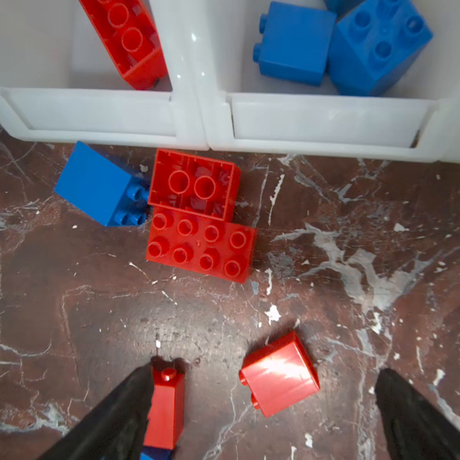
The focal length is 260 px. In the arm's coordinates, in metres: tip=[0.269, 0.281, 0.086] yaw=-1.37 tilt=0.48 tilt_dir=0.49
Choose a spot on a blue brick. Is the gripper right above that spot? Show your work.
Blue brick: pixel (100, 186)
Where the gripper would land: (275, 311)
Offset right in the picture ≈ -0.097 m
Offset up in the picture ≈ 0.074 m
Picture right, in the arm's axes = (cos(yaw), sin(yaw)) = (cos(-1.37), sin(-1.37)) = (0.199, -0.980)
Picture up, in the arm's axes = (-sin(yaw), cos(yaw)) = (0.980, 0.199)
Move = offset right · picture right + offset up · picture up = -0.097 · (0.199, -0.980) + 0.074 · (0.980, 0.199) = (0.053, 0.110) m
New position = tip + move = (0.269, 0.281) + (0.053, 0.110) = (0.322, 0.391) m
Length of the move = √(0.053² + 0.110²) = 0.122 m
Lined up (within 0.02 m)? 0.122 ≥ 0.02, so no
